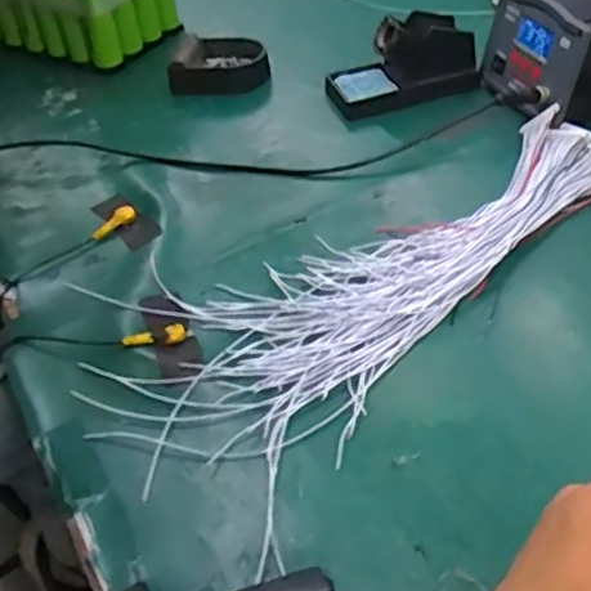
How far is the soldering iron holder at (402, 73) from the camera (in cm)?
78.8
